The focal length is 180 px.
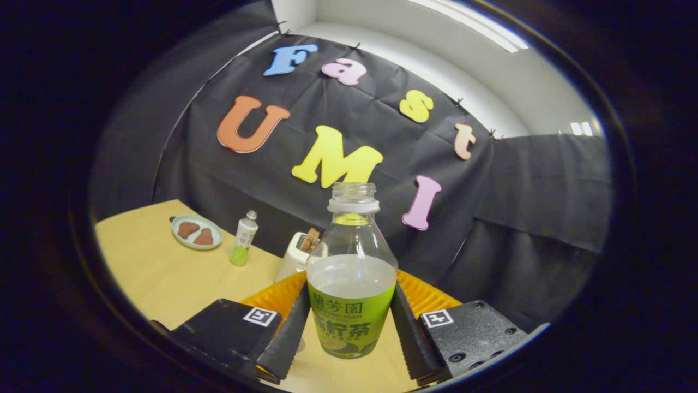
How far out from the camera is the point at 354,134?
2.501ft

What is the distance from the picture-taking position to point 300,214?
730mm

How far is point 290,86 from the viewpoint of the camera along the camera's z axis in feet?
2.095

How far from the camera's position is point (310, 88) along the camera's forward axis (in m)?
0.664

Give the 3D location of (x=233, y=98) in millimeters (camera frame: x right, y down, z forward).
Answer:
(-598, -579, 559)

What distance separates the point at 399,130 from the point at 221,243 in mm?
1001

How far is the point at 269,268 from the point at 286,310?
23.91 inches

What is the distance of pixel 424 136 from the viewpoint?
2.769ft

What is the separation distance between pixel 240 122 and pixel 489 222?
1.457 meters

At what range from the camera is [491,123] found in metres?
0.956

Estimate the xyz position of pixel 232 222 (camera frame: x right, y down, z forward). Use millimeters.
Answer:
(-552, 116, 654)

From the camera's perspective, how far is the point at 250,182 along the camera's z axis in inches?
25.97

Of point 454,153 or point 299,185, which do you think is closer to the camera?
point 299,185

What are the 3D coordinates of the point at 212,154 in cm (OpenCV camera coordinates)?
(-65.1, -24.3, 58.3)

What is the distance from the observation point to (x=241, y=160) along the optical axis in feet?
2.085

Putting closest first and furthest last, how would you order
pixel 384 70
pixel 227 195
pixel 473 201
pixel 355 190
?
pixel 355 190
pixel 227 195
pixel 384 70
pixel 473 201

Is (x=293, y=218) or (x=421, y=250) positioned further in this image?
(x=421, y=250)

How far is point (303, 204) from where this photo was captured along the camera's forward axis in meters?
0.735

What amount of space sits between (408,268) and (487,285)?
1.633ft

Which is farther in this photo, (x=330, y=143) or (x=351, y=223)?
(x=330, y=143)

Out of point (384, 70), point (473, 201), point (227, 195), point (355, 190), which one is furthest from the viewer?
point (473, 201)

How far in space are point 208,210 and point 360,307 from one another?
867mm

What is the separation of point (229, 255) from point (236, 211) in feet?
0.816
